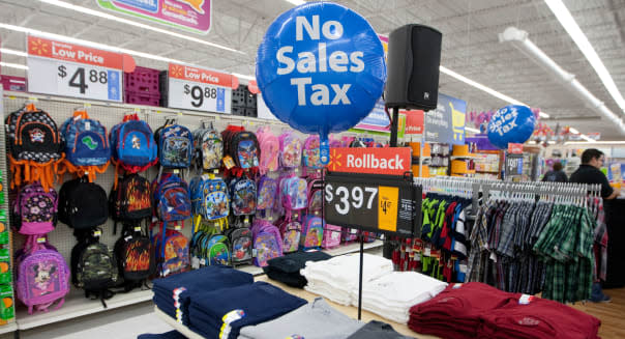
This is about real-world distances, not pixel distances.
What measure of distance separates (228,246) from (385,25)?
28.6 ft

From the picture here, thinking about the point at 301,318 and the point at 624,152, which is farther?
the point at 624,152

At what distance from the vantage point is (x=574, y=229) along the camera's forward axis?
230 cm

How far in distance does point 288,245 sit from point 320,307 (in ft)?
10.9

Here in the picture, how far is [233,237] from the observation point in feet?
12.8

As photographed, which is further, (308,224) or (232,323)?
(308,224)

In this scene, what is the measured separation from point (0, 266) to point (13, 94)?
135 cm

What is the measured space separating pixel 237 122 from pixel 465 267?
113 inches

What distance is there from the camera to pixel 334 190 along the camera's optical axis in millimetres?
1454

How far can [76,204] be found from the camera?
2.96 meters

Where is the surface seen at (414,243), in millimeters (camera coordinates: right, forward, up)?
(833, 2910, -601)

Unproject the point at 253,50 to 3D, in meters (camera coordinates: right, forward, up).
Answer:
(-2.05, 12.27, 4.10)

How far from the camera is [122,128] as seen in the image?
10.2 feet

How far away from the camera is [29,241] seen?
9.36 feet

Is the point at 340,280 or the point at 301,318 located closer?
the point at 301,318

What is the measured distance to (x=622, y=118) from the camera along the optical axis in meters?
24.6

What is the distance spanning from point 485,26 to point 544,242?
962cm

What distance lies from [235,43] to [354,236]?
9133 millimetres

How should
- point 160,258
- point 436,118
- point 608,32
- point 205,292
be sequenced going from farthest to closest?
point 608,32 > point 436,118 > point 160,258 > point 205,292

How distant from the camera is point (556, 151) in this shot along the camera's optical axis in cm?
1170

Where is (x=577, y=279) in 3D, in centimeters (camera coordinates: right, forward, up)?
(176, 236, -73)

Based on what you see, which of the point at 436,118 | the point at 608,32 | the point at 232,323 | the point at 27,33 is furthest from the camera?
the point at 608,32

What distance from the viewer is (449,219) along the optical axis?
2.74 m
